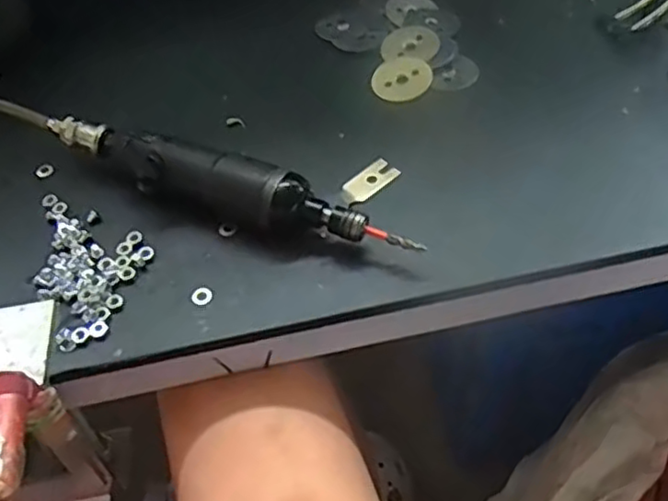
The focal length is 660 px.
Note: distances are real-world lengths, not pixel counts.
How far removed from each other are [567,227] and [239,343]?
223 mm

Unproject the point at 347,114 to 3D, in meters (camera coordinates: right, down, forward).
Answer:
(0.010, -0.103, 0.502)

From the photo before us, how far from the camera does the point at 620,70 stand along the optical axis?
51.0cm

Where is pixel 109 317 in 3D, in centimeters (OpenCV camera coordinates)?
(-13.8, 4.1, 40.3)

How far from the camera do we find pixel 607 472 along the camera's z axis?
0.53 m

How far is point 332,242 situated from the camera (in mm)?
430

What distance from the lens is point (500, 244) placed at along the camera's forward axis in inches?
16.63

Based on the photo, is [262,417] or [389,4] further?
[389,4]

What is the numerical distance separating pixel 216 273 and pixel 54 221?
12.3cm

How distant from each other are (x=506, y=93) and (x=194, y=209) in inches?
9.97

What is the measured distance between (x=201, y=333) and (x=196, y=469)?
88 mm

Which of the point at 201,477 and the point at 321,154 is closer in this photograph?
the point at 201,477

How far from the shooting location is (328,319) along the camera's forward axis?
402mm

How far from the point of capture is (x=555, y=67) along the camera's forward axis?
0.52 metres

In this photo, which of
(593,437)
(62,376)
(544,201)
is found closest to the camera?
(62,376)

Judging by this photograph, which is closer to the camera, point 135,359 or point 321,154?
point 135,359

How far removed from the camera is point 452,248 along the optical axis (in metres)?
0.42

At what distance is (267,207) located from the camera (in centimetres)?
40.6

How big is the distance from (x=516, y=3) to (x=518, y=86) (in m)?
0.10

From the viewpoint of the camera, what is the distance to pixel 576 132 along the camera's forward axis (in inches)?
18.93

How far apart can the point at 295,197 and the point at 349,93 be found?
139 millimetres

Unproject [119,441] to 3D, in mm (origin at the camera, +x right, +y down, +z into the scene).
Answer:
(-169, 150, 520)

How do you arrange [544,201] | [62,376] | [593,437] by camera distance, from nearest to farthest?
[62,376], [544,201], [593,437]
